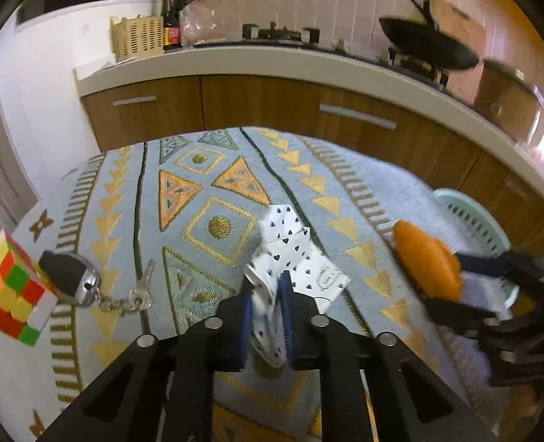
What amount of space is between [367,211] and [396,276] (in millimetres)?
69

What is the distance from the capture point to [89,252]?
129 mm

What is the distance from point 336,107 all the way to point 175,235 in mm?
334

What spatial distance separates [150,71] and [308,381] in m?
0.526

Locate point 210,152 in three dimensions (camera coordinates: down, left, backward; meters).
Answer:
(-0.078, 0.069, -0.234)

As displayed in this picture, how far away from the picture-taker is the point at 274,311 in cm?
10.5

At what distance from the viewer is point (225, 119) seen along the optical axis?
1.322ft

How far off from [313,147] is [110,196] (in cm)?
23.1

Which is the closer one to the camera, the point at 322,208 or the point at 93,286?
the point at 93,286

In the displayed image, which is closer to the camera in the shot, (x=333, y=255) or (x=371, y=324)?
(x=371, y=324)

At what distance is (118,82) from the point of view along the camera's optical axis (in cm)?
33.7

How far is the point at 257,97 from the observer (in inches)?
14.07

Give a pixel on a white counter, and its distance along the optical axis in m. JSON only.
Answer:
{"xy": [268, 67], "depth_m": 0.302}

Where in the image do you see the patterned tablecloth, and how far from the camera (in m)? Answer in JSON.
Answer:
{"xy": [210, 189], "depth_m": 0.189}

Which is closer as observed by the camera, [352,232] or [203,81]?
[352,232]

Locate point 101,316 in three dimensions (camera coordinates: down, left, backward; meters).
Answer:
(0.063, 0.113, -0.104)

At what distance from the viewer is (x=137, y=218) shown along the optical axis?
0.519 ft

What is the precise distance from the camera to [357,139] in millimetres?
377

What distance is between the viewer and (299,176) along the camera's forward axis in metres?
0.213
